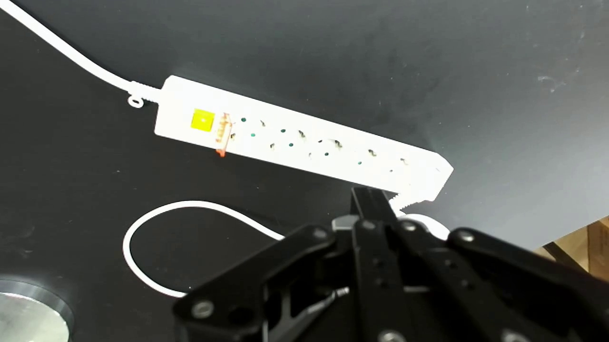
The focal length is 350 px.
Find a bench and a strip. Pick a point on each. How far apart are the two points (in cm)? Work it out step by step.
Bench: pixel (332, 57), depth: about 35.7 cm
Strip: pixel (312, 138), depth: about 36.9 cm
Difference across the image: about 8.5 cm
Depth difference = 36.9 - 35.7 = 1.2 cm
Straight-line distance = sqrt(difference across the image^2 + depth difference^2) = sqrt(8.5^2 + 1.2^2) = 8.6 cm
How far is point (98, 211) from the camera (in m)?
0.402
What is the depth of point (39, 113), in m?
0.338
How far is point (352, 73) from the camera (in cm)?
36.9
